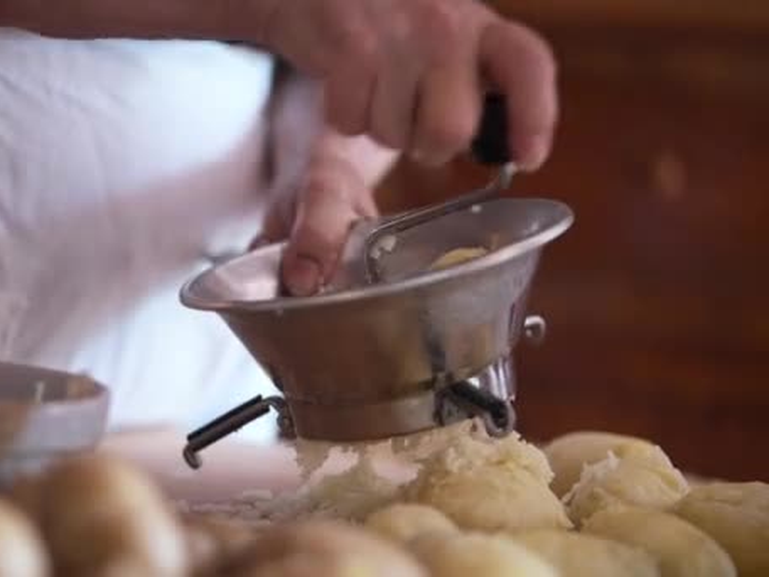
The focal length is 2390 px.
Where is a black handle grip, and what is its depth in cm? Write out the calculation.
Location: (493, 132)
Endpoints: (491, 164), (496, 93)
Apparent span = √((496 - 491)² + (164 - 93)²) = 71 px
Real span ≈ 4.3 cm
Distance from the camera = focal length · real span / apparent span = 2390 · 4.3 / 71 = 144.7 cm
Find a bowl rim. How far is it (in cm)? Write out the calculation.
Location: (381, 289)
Endpoints: (186, 306), (570, 225)
Apparent span = √((570 - 186)² + (306 - 225)²) = 392 px
Real span ≈ 23.1 cm
Distance from the camera = focal length · real span / apparent span = 2390 · 23.1 / 392 = 140.8 cm
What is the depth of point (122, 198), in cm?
180.3
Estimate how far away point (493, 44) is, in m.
1.43
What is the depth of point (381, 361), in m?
1.42
